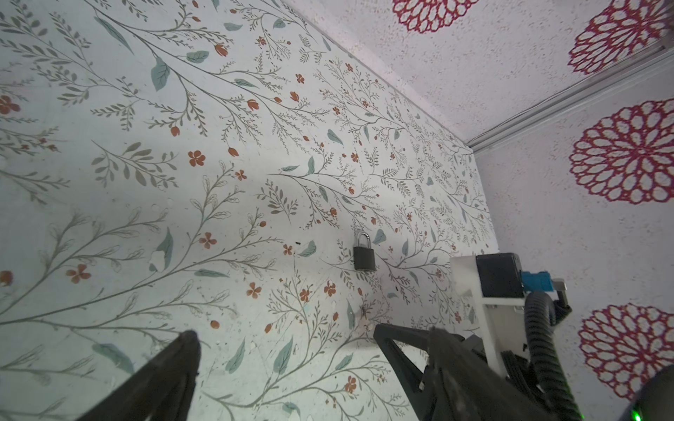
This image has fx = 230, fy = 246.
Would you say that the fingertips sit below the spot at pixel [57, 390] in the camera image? no
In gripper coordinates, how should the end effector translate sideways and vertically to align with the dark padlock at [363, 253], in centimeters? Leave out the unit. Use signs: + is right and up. (+6.5, -10.4)
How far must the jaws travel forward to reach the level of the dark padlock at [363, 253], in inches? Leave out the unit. 7.7
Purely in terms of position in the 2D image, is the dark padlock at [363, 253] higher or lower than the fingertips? higher
